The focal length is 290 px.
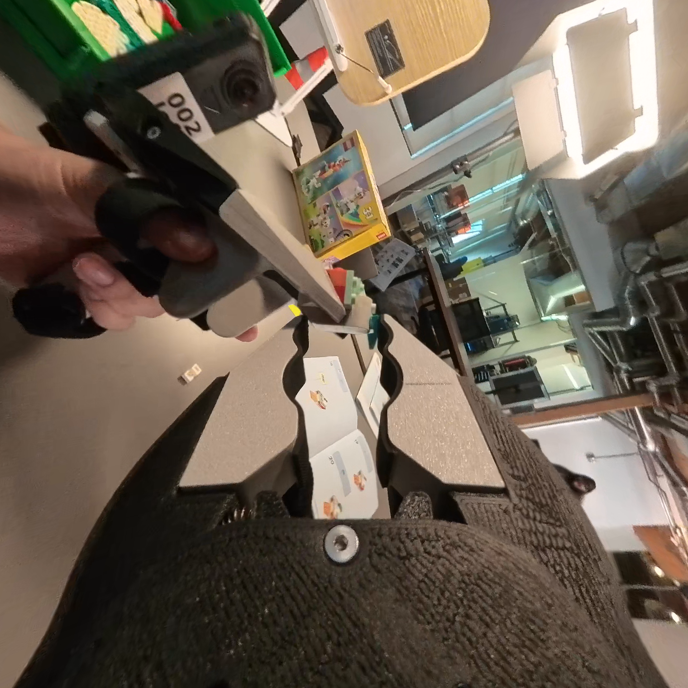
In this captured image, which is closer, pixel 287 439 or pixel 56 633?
pixel 56 633

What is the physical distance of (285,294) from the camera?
6.60 inches

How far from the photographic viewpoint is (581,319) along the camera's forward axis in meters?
4.992

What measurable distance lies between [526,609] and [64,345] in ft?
0.801

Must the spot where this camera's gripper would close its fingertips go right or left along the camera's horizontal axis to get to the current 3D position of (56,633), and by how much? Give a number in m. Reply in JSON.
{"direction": "left", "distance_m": 0.043}

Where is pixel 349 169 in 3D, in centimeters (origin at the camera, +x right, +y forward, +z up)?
(1.0, 49.7, 30.1)

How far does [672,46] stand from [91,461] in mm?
4554

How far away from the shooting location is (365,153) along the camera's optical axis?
1.698 ft

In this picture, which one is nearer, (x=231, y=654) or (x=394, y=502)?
(x=231, y=654)

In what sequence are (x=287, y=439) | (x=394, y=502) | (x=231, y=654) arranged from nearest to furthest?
(x=231, y=654) → (x=287, y=439) → (x=394, y=502)

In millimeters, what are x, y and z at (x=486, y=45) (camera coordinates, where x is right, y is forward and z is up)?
(786, 1596, 1650)

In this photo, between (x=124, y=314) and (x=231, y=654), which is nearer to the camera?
(x=231, y=654)

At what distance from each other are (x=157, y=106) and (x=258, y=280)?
10.9 cm

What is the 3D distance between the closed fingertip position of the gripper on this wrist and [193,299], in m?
0.071

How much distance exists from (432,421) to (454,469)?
0.014 meters

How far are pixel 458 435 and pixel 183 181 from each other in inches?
5.26

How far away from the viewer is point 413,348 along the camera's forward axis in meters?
0.108

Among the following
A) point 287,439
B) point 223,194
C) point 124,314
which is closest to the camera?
point 287,439

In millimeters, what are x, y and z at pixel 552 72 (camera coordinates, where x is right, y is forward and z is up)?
(430, 595, 560)

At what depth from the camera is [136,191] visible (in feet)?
0.366

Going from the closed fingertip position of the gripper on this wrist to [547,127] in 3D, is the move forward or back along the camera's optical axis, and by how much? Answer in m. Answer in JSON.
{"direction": "forward", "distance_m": 0.486}

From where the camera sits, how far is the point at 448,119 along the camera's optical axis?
425.3cm

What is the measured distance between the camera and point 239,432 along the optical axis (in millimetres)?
75

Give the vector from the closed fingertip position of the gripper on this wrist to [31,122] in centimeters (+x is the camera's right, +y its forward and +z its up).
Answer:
(-21.5, 4.6, 13.9)

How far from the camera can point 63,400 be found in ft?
0.560

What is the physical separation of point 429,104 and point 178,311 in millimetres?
2433

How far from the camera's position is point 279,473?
6.9 cm
